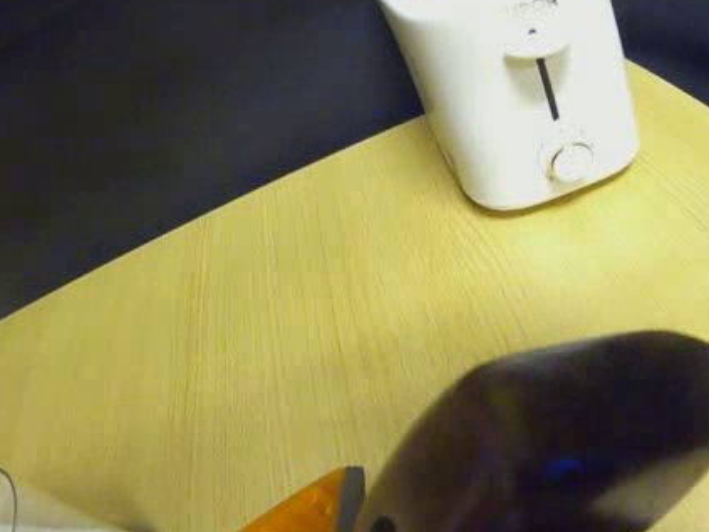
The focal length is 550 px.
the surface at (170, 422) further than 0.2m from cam Yes.
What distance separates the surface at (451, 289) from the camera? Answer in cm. 32.5cm.
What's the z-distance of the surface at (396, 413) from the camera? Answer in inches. 11.0in.
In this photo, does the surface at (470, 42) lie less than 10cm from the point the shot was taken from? No.
